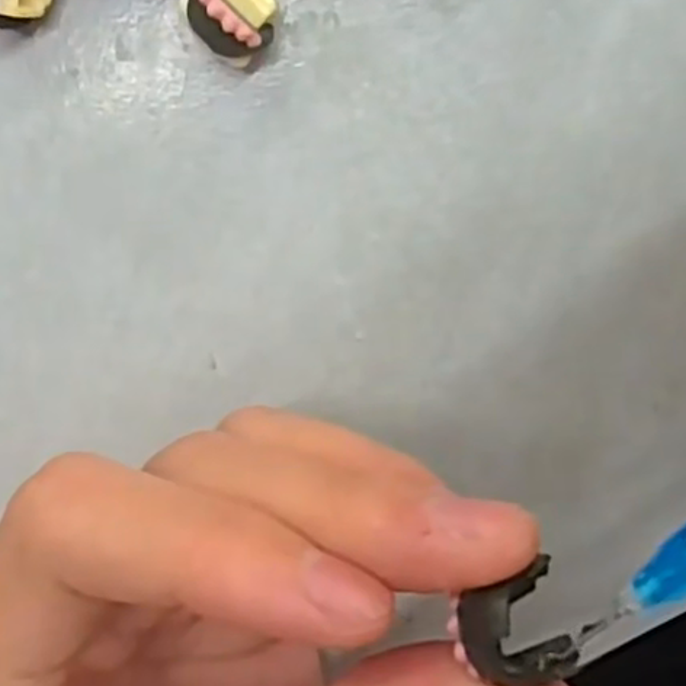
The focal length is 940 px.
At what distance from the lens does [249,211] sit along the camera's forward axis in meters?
0.176

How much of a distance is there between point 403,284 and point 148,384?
0.053 meters

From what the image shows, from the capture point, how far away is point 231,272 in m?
0.178

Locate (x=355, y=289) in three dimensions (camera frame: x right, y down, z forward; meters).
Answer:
(0.002, -0.010, 0.178)

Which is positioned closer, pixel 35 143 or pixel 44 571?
pixel 44 571

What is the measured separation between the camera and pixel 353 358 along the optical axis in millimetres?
181

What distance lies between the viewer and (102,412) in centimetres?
18.3

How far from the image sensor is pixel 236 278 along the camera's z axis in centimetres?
17.9

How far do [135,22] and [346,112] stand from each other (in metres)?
0.042

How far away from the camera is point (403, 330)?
18.0cm

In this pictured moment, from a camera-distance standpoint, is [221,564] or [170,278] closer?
[221,564]

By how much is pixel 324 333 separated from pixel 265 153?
36mm

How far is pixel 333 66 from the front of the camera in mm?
170

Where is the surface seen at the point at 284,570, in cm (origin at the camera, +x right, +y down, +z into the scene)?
(-0.7, 2.6, 11.0)

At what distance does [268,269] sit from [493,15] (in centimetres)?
6.3

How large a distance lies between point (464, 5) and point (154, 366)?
89 mm

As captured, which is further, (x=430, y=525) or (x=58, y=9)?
(x=58, y=9)

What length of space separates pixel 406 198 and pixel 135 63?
5.6 centimetres

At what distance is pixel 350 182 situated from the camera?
174 millimetres

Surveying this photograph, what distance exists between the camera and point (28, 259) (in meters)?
0.179

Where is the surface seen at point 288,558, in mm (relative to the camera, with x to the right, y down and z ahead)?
(-6, 25, 111)
